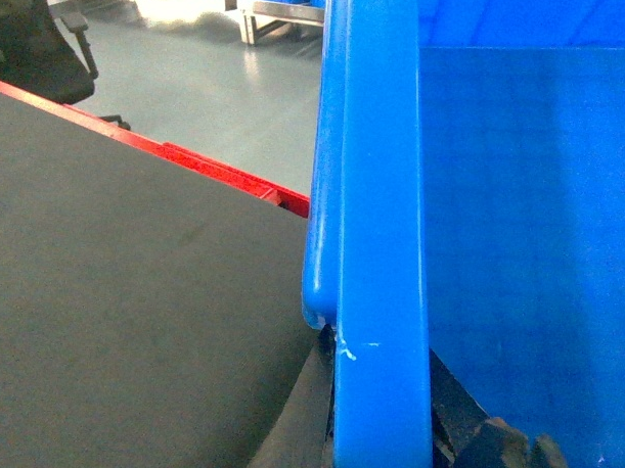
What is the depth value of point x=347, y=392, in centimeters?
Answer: About 6.4cm
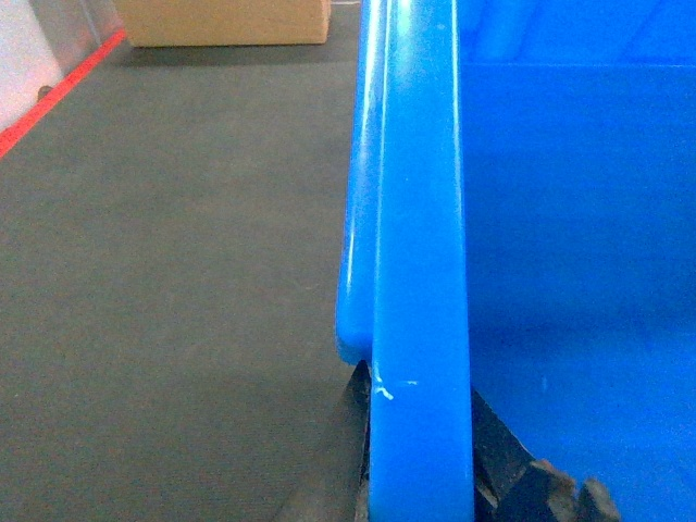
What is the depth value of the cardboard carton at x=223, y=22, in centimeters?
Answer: About 95.7cm
